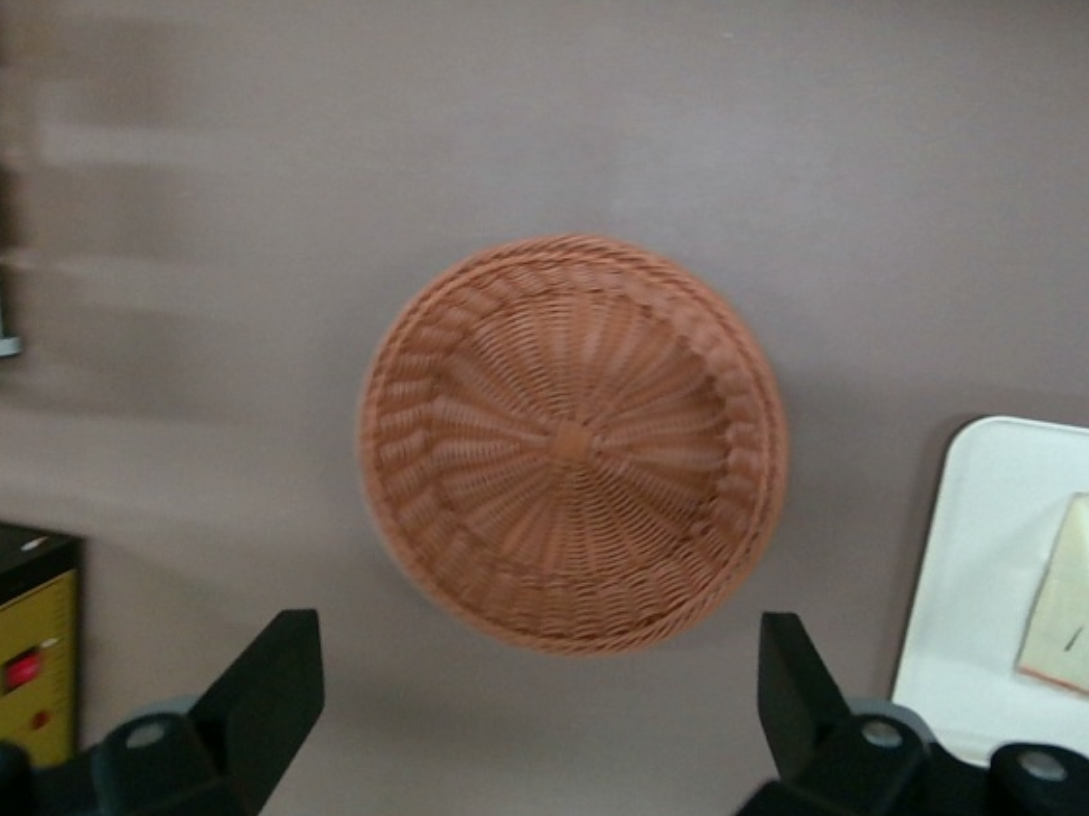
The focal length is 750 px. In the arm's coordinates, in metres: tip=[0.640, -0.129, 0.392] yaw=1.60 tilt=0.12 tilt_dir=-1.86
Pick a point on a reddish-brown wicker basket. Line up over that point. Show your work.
Reddish-brown wicker basket: at (574, 442)
Where the gripper would land: (639, 389)
Gap right in the image ≈ -0.048 m
Gap up in the image ≈ -0.040 m
Image right, in the arm's axes = (cos(yaw), sin(yaw)) = (cos(1.60), sin(1.60)) = (-0.029, 1.000)
Image up, in the arm's axes = (-sin(yaw), cos(yaw)) = (-1.000, -0.029)
Move = gap right × image right + gap up × image up = -0.048 × (-0.029, 1.000) + (-0.040) × (-1.000, -0.029) = (0.041, -0.047) m
New position = tip + move = (0.640, -0.129) + (0.041, -0.047) = (0.681, -0.176) m
Length of the move = √(0.041² + (-0.047)²) = 0.062 m
Lined up before moving (within 0.02 m)? 0.062 ≥ 0.02, so no
